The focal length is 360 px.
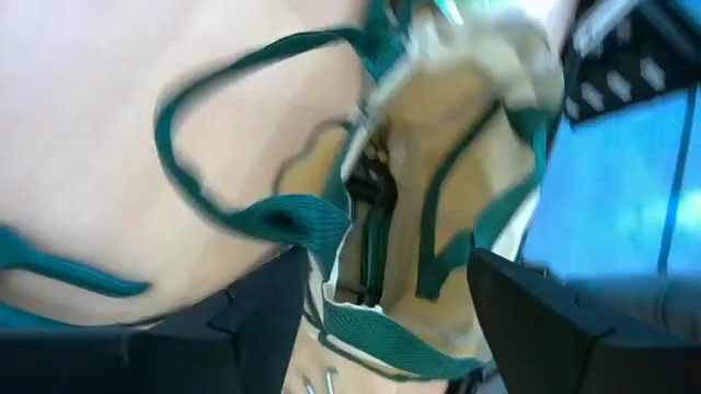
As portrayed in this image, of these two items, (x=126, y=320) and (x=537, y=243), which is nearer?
(x=126, y=320)

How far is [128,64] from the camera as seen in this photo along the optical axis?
0.809 feet

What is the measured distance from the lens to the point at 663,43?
1.579 feet

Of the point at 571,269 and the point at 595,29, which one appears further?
the point at 571,269

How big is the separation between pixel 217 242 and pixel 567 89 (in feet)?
1.38

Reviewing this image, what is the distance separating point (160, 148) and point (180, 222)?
54mm

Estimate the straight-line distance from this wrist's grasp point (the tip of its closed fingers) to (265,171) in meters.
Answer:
0.19

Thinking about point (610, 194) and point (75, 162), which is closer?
point (75, 162)

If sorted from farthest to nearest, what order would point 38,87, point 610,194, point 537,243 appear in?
point 610,194 > point 537,243 > point 38,87

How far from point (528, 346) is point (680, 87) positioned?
0.65 m

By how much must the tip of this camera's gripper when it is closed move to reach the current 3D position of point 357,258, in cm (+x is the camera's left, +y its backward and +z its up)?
(0.7, -18.2, -2.9)

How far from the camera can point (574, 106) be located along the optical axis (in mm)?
632

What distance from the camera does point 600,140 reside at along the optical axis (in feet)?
5.80

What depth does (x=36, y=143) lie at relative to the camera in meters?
0.22

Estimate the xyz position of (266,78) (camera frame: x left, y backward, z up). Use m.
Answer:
(0.070, -0.282, 0.098)

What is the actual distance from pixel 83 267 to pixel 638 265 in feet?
7.37

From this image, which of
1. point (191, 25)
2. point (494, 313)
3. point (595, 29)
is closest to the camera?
point (494, 313)

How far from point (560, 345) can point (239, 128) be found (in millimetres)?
253

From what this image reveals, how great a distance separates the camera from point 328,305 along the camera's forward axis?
139 millimetres

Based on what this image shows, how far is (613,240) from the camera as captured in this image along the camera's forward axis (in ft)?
5.64

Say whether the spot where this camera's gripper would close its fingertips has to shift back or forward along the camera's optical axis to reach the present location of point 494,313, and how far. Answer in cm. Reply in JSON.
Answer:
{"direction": "back", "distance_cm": 2.1}

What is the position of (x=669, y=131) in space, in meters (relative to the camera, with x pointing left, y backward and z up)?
(-1.818, -2.018, 0.396)

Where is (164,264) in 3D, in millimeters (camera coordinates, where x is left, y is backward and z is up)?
(129, -240, -43)

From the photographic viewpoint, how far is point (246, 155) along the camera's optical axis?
0.27 meters

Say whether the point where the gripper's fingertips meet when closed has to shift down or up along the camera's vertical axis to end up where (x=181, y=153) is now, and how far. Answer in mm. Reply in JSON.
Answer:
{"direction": "up", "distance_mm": 53}

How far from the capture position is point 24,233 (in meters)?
0.21

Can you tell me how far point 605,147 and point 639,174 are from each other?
0.929 feet
